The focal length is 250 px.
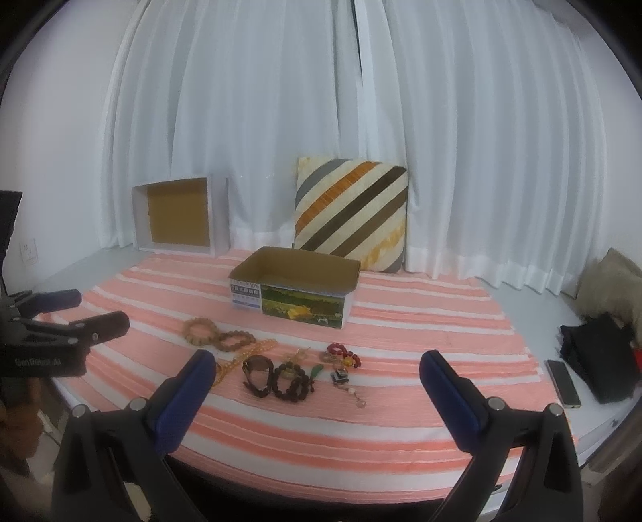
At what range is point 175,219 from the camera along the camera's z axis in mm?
933

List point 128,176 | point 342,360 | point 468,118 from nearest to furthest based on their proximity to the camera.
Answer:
point 342,360
point 468,118
point 128,176

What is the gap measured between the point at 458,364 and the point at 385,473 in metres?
0.284

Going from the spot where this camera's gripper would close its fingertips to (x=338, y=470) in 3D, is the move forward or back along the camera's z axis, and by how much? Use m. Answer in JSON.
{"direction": "forward", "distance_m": 0.106}

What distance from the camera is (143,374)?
0.335 metres

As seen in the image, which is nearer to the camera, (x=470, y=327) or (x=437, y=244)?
(x=470, y=327)

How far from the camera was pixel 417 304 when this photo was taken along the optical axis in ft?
2.093

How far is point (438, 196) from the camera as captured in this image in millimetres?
715

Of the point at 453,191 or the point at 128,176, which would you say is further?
the point at 128,176

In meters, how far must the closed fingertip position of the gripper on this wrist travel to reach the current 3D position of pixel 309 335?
0.379

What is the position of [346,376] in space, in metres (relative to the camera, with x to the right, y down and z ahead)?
(0.052, 0.170, 0.394)

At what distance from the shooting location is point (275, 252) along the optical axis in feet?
2.297

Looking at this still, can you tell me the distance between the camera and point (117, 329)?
0.417 ft

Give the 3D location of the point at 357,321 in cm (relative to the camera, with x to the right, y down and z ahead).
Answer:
(9.5, 10.4, 55.7)

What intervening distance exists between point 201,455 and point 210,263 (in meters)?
0.686

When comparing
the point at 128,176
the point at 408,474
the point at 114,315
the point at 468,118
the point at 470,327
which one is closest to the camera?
the point at 114,315

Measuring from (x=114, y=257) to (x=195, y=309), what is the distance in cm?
69.8

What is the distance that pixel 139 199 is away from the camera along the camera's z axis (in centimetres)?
87.0

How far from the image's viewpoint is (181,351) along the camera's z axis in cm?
40.9

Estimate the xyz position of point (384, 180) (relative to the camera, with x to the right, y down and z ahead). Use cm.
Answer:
(22.9, -32.6, 76.6)

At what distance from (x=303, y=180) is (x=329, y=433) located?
0.758 meters

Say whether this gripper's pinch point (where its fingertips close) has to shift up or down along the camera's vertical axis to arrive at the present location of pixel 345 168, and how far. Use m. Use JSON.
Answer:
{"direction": "up", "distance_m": 0.403}

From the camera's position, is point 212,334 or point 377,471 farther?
point 212,334

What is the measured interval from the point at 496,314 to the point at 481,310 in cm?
5.6

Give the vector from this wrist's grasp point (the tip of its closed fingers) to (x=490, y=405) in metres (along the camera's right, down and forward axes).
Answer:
(0.058, 0.007, -0.070)

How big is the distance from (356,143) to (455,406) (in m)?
0.886

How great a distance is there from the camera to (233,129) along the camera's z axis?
2.493ft
